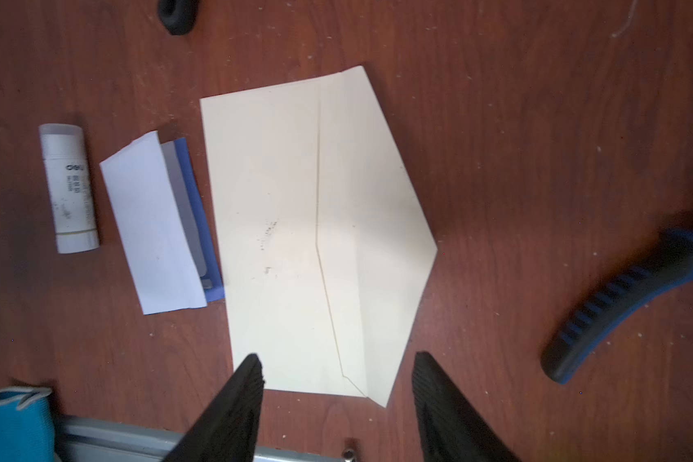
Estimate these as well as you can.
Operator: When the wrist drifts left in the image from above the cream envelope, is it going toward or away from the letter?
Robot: Toward.
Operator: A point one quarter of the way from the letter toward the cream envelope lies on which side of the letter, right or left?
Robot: Right.
